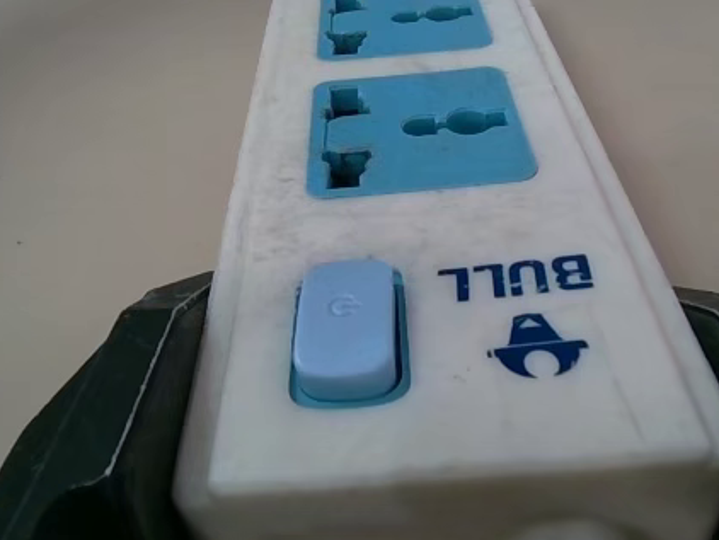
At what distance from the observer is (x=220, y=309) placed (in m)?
0.078

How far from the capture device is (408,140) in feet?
0.329

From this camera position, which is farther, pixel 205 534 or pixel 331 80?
pixel 331 80

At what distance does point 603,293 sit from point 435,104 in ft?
0.153

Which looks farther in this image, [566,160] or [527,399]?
[566,160]

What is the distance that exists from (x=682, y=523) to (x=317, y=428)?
37 millimetres

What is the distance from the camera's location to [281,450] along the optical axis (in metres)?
0.065

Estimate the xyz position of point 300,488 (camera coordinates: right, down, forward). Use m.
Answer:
(-0.005, 0.020, 0.063)

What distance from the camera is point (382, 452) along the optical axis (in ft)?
0.211

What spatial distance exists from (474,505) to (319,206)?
43 millimetres

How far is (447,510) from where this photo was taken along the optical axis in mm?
65

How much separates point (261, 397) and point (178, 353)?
1.1 cm

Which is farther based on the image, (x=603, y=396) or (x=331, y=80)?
(x=331, y=80)

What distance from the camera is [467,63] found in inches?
4.57

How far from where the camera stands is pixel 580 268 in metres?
0.077

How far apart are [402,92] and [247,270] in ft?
0.150

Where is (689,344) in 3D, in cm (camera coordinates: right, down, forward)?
(3.4, 0.8, 6.9)

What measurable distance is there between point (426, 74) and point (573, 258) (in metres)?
0.051

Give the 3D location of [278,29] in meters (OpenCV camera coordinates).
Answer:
(-0.016, -0.049, 0.133)

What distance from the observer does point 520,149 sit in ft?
0.315

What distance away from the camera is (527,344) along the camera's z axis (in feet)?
0.231
